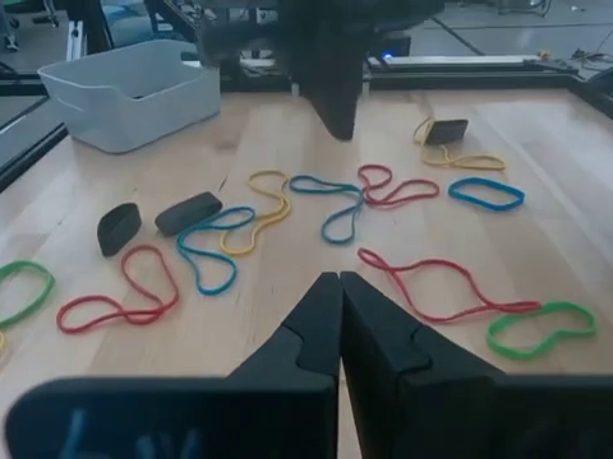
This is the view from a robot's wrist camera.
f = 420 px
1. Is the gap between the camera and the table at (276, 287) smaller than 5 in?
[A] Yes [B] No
B
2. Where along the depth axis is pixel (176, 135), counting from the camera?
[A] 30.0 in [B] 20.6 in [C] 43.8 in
B
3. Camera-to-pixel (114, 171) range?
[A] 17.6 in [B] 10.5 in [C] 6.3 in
A
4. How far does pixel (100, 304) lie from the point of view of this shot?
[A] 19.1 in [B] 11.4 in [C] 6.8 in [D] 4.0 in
B
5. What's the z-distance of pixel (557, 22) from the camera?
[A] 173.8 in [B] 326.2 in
A
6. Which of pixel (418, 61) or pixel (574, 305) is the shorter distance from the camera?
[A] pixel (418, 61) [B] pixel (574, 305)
B
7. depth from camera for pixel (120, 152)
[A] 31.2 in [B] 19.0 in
B
